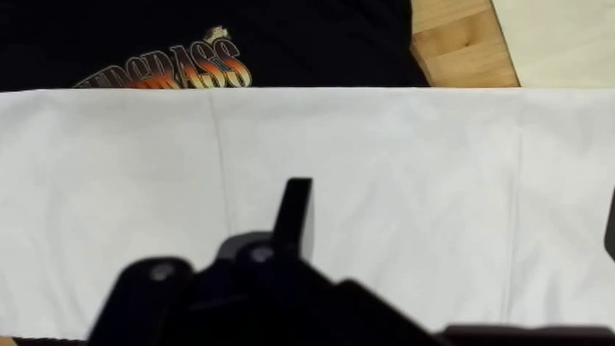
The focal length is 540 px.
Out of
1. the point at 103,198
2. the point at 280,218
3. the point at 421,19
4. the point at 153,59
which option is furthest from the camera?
the point at 103,198

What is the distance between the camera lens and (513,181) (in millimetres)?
494

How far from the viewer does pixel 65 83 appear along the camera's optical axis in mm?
545

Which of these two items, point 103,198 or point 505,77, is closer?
point 505,77

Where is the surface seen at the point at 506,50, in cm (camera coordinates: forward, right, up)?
(45.6, 17.5, 10.8)

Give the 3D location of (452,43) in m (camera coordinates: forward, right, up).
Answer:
(0.463, 0.128, 0.115)

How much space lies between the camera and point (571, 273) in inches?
20.38

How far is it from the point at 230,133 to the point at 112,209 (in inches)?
6.15

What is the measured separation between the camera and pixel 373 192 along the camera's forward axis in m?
0.528

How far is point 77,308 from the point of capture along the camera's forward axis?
0.642m

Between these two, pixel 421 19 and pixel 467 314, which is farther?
pixel 467 314

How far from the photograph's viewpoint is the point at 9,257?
0.633m

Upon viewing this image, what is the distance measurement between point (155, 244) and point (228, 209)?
93mm

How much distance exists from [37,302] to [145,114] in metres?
0.267

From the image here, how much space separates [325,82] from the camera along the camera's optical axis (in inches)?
19.44

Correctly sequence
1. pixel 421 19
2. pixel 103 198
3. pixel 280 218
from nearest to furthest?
1. pixel 280 218
2. pixel 421 19
3. pixel 103 198

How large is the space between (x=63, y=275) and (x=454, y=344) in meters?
0.621

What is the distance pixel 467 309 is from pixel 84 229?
1.346 feet

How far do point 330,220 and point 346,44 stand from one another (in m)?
0.178

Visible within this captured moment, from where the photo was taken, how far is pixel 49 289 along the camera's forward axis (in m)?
0.639

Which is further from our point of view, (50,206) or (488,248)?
(50,206)

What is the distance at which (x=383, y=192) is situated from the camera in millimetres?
526

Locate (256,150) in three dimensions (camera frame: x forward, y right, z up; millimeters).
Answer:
(533, -48, 23)
